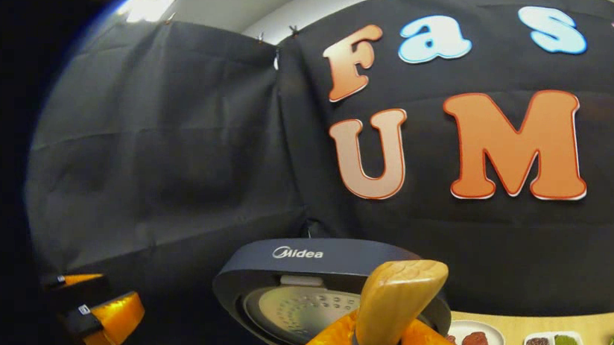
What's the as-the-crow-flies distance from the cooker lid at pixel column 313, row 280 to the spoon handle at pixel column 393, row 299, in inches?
2.7 in

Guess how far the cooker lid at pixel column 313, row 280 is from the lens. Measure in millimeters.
134 mm

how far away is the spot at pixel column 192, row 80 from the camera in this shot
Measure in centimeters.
88.5 cm

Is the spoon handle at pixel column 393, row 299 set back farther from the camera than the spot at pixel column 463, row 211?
no

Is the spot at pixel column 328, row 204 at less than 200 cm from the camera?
yes

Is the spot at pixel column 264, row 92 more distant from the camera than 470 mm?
yes

